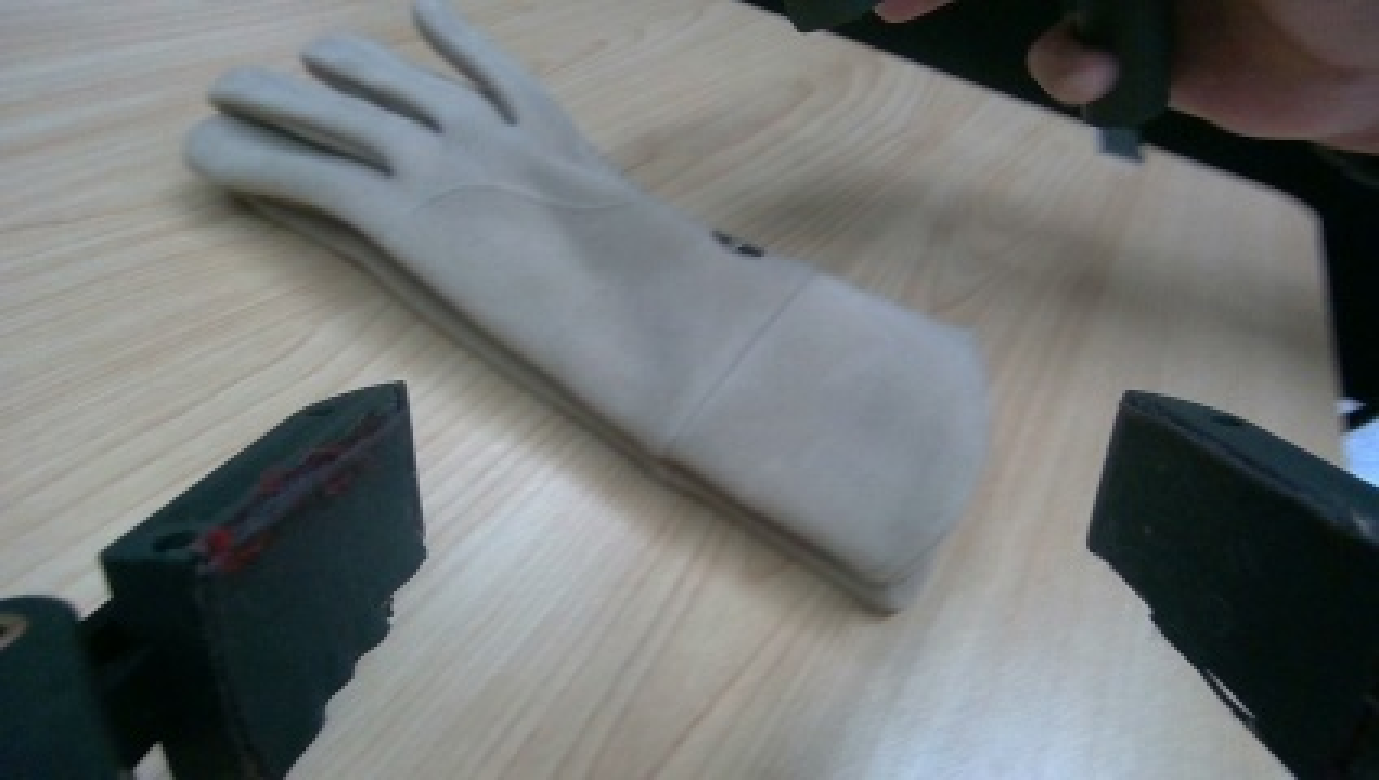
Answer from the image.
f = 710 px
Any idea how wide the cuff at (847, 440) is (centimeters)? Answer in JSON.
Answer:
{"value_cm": 5.7}
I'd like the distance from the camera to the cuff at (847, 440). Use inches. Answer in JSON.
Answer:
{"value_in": 6.1}
